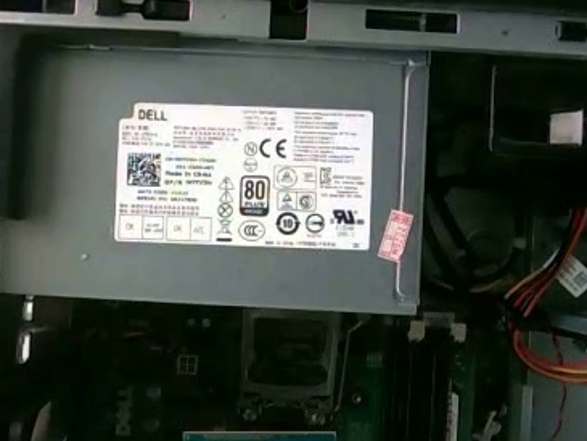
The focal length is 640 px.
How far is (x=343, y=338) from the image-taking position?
1.097 feet

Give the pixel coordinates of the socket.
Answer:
(293, 354)

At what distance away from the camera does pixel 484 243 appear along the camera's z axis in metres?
0.359

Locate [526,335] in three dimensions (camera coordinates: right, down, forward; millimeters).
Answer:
(118, 59, 336)

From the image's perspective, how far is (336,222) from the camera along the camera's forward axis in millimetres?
197

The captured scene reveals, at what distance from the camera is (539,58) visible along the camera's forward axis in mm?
200

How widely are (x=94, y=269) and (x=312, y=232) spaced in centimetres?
6.8

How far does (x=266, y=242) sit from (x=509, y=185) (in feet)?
0.690

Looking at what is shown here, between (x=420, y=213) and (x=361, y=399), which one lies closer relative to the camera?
(x=420, y=213)

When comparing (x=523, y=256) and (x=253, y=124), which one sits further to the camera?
(x=523, y=256)

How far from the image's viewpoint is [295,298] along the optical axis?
19.5 centimetres

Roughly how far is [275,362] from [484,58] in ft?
0.611

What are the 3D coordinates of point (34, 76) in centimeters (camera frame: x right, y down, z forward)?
(-7.9, -4.4, 18.8)

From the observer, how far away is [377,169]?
19.9 cm

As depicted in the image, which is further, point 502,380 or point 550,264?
point 502,380

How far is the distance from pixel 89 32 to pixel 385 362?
23.0 cm

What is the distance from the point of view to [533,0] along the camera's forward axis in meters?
0.194

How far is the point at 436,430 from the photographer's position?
0.334 meters

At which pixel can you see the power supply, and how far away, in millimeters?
(211, 187), 193 millimeters
